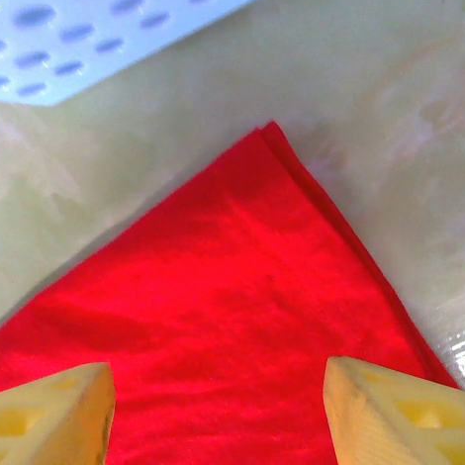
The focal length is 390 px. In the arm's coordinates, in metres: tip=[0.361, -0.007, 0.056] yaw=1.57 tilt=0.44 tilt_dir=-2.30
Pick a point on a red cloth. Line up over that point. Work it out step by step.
Red cloth: pixel (219, 307)
Going straight down, the gripper lands at: (258, 316)
Error right in the picture ~ -0.014 m
Error up in the picture ~ 0.002 m
Picture right, in the arm's axes = (cos(yaw), sin(yaw)) = (cos(1.57), sin(1.57)) = (0.001, 1.000)
Picture up, in the arm's axes = (-sin(yaw), cos(yaw)) = (-1.000, 0.001)
Move = error right * picture right + error up * picture up = -0.014 * (0.001, 1.000) + 0.002 * (-1.000, 0.001) = (-0.002, -0.014) m
New position = tip + move = (0.361, -0.007) + (-0.002, -0.014) = (0.359, -0.021) m
Distance to move = sqrt((-0.002)**2 + (-0.014)**2) = 0.014 m
Already lined up (within 0.02 m)? 0.014 < 0.02, so yes
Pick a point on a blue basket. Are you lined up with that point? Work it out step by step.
Blue basket: pixel (25, 46)
Going straight down, the gripper lands at: (258, 316)
Error right in the picture ~ -0.043 m
Error up in the picture ~ 0.079 m
Picture right, in the arm's axes = (cos(yaw), sin(yaw)) = (cos(1.57), sin(1.57)) = (0.001, 1.000)
Picture up, in the arm's axes = (-sin(yaw), cos(yaw)) = (-1.000, 0.001)
Move = error right * picture right + error up * picture up = -0.043 * (0.001, 1.000) + 0.079 * (-1.000, 0.001) = (-0.079, -0.043) m
New position = tip + move = (0.361, -0.007) + (-0.079, -0.043) = (0.282, -0.050) m
Distance to move = sqrt((-0.079)**2 + (-0.043)**2) = 0.090 m
Lined up (within 0.02 m)? 0.090 >= 0.02, so no
